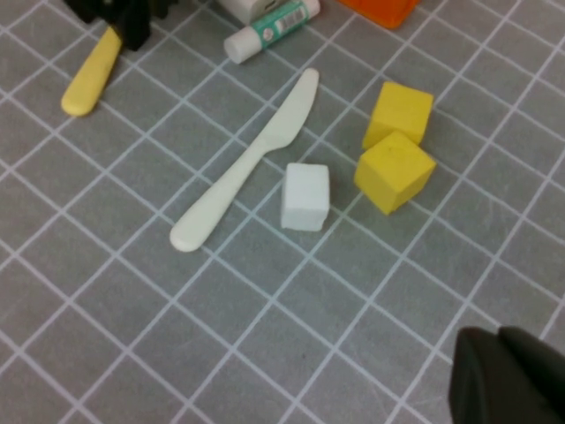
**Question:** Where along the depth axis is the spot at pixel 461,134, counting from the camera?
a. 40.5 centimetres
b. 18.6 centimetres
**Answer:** a

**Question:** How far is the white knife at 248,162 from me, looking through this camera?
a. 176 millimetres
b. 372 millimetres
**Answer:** b

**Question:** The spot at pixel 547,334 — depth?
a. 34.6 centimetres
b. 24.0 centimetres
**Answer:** a

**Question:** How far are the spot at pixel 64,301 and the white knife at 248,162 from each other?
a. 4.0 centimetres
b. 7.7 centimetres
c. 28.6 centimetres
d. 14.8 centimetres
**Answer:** d

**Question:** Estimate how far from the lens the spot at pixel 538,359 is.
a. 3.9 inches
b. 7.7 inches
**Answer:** a

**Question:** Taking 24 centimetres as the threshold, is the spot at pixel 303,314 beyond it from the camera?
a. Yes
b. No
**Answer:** a

